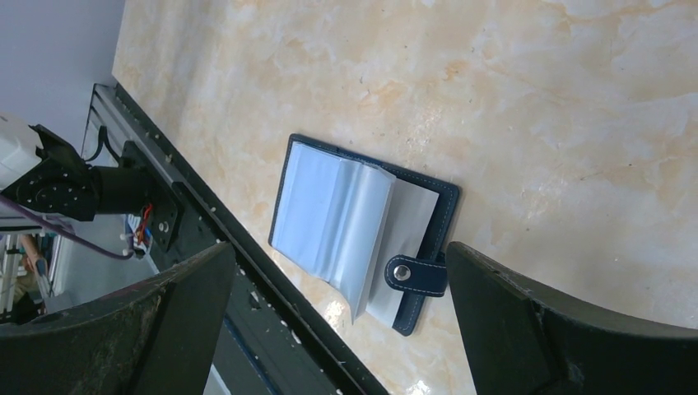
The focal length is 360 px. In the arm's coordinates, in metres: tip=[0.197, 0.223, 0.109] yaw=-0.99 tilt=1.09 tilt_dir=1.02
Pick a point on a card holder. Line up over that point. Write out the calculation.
Card holder: at (415, 275)
Spot straight below the gripper: (434, 240)
Error right in the image: about -0.003 m
Error up in the image: about -0.019 m
Image right, in the arm's axes = (cos(yaw), sin(yaw)) = (cos(-0.99), sin(-0.99)) = (0.549, -0.836)
Image up, in the arm's axes = (-sin(yaw), cos(yaw)) = (0.836, 0.549)
Move = error right * image right + error up * image up = -0.003 * (0.549, -0.836) + (-0.019) * (0.836, 0.549) = (-0.018, -0.008) m
Goal = tip + move = (0.197, 0.223) + (-0.018, -0.008) = (0.179, 0.215) m
Length of the move = sqrt((-0.018)^2 + (-0.008)^2) = 0.01970 m
Lined up before the move (within 0.02 m)? 0.01970 < 0.02, so yes
